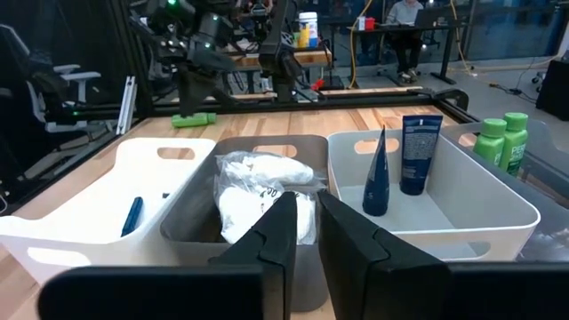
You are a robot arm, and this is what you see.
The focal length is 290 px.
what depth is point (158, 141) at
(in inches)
15.3 inches
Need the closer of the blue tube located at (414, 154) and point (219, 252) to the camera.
Point (219, 252)
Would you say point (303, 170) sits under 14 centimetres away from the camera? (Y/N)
N
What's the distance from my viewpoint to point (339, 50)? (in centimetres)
408.1 centimetres
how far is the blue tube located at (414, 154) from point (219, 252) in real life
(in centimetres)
26.0 centimetres
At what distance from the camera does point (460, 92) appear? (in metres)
0.665 metres
